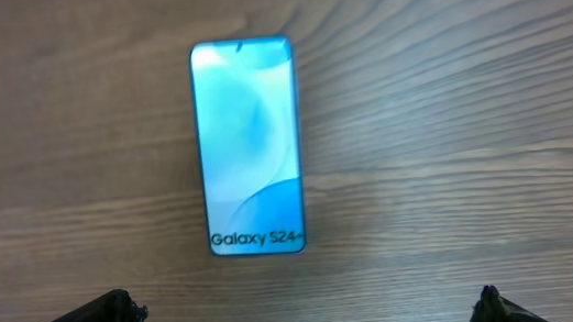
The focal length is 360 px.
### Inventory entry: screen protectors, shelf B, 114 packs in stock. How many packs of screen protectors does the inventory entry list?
The entry lists 114 packs.

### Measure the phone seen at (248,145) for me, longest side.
approx. 15.6 cm

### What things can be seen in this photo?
A blue-screened phone, a brown surface and two black gripper tips

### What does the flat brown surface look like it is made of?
Wood, or something with a wood-grain finish

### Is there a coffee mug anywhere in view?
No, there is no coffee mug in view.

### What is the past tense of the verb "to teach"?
The past tense of "to teach" is "taught".

